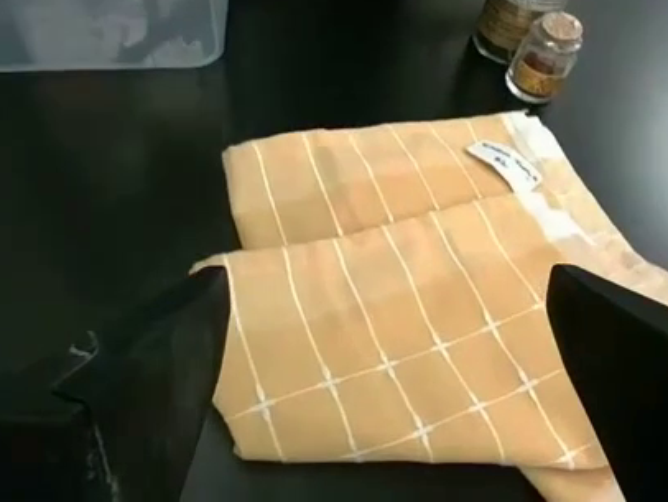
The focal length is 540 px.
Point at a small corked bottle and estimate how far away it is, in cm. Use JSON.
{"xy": [545, 56], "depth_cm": 38.5}
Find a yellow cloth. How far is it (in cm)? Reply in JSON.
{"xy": [392, 364], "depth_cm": 25.4}
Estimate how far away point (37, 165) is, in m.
0.313
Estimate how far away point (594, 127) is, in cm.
40.8
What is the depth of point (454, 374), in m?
0.256
